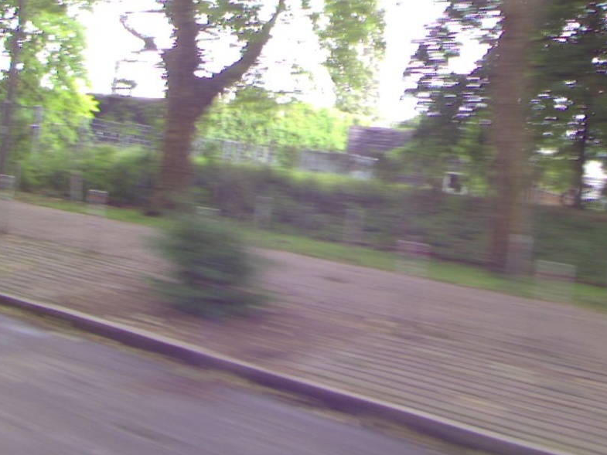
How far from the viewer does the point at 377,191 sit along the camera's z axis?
64.8ft

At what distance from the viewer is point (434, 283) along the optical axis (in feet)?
40.9

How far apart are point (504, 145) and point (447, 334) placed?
5.93 meters

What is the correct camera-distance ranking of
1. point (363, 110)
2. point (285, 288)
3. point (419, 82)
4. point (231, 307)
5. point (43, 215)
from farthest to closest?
point (363, 110), point (419, 82), point (43, 215), point (285, 288), point (231, 307)

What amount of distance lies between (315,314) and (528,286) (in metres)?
5.67

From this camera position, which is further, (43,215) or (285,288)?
(43,215)

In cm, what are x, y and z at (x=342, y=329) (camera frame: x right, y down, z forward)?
(42, 105, 828)

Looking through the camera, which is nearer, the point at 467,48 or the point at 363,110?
the point at 467,48

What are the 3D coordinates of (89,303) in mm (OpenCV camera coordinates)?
(-2250, 765, 8092)

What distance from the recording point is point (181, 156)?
17.7 m

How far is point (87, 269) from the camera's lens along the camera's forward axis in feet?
33.3

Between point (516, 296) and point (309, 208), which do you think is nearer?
point (516, 296)

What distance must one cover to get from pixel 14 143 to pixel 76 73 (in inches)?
566

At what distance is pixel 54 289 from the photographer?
8.58m

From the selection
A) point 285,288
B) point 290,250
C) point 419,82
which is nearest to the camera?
point 285,288

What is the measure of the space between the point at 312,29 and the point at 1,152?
1021cm

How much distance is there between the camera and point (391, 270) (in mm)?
13318

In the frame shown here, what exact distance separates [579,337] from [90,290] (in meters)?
5.80

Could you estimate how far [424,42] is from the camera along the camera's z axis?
21.6 metres

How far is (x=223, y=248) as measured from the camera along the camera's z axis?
26.1 ft

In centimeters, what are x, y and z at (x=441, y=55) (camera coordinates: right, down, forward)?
(433, -518, 2352)

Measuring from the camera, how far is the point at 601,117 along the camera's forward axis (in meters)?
18.3

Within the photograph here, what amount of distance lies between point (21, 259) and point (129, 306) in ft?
10.0
